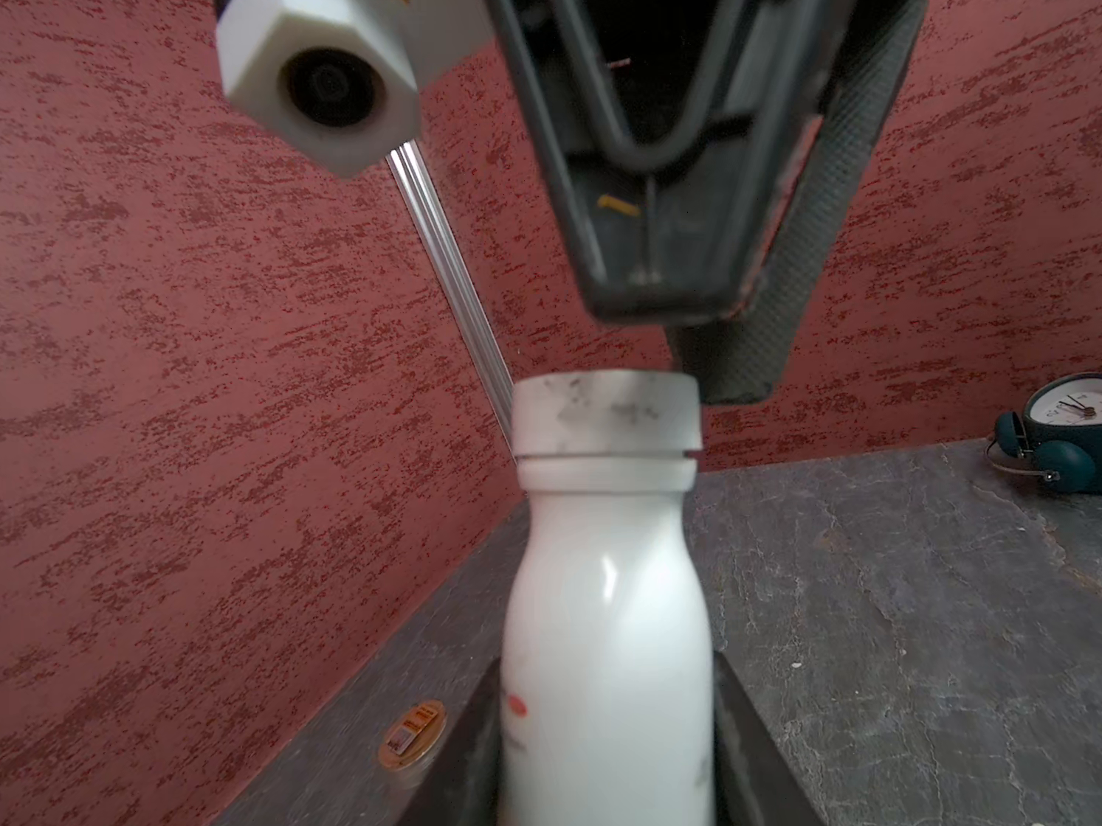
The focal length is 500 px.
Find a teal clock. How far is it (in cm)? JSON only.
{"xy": [1095, 434], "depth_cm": 35.0}
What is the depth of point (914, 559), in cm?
37.8
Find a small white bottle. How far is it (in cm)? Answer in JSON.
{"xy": [608, 661], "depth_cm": 6.7}
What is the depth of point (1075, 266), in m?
0.460
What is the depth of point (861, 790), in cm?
25.4
